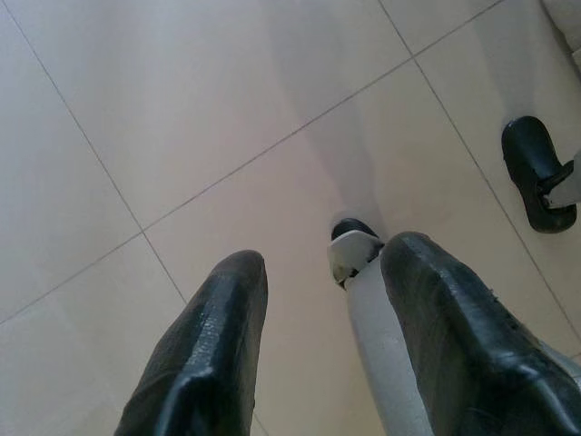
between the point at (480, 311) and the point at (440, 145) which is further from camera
The point at (440, 145).

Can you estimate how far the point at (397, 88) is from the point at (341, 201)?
21.6 centimeters.

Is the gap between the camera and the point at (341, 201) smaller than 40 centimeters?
Nope.

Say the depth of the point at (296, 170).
66.8 centimeters.

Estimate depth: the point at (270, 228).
68.0 centimeters.

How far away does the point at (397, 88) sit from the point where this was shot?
64.2 centimeters.

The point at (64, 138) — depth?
71.4 centimeters.

